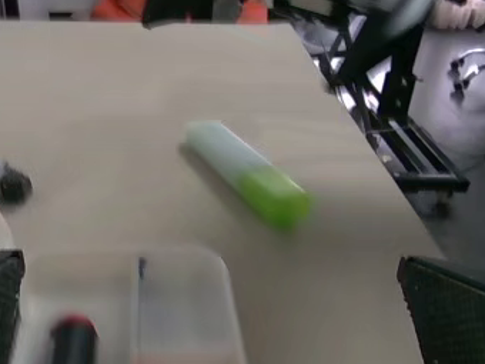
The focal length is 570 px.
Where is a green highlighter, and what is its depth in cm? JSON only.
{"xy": [246, 172], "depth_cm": 29.7}
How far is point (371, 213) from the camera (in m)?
0.294
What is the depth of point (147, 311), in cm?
21.6
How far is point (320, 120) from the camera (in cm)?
39.1
